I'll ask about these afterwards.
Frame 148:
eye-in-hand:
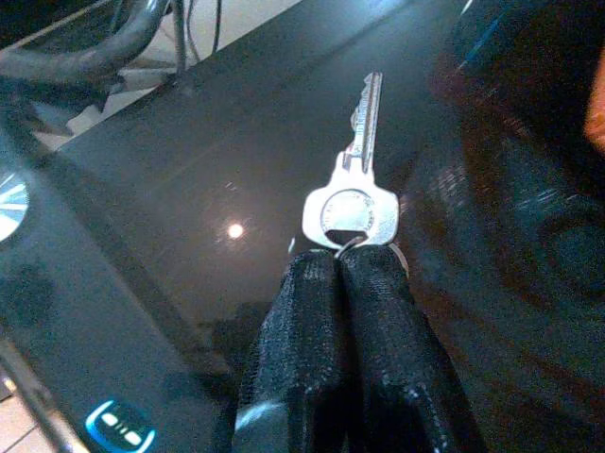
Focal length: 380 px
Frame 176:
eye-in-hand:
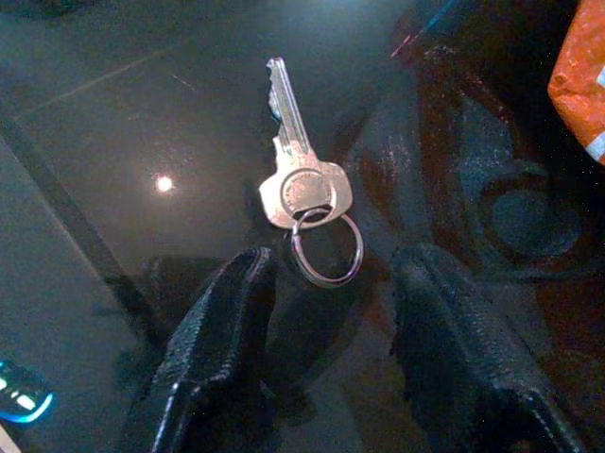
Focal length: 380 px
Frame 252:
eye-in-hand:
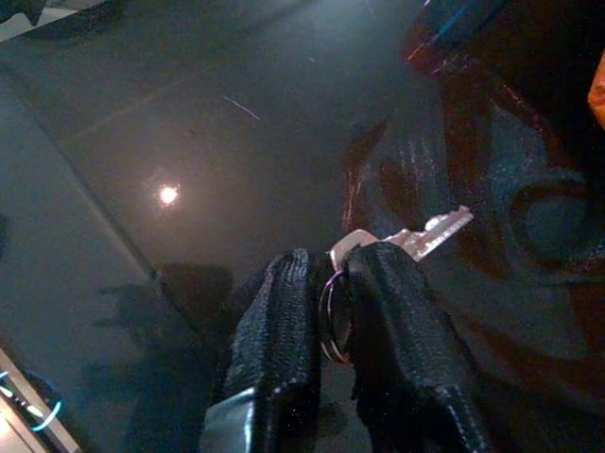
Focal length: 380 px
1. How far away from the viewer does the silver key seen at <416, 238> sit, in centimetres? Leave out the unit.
13.5
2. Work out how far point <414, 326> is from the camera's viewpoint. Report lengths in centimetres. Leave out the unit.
6.6
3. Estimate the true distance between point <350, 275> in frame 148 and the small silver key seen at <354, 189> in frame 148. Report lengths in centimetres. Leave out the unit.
3.9
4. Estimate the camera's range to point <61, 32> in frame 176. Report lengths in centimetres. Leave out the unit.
11.7
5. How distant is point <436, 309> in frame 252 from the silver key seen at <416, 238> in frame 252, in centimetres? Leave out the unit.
6.6
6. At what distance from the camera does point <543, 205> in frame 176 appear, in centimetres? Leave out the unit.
15.6
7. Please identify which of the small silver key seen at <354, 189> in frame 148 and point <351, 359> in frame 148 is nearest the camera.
point <351, 359> in frame 148
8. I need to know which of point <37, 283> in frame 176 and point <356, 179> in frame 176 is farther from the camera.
point <356, 179> in frame 176
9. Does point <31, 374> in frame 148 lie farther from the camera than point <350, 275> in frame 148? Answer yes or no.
Yes.
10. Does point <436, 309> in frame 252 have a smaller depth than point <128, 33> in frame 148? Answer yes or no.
Yes.
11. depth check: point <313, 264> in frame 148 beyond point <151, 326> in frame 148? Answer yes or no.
No.
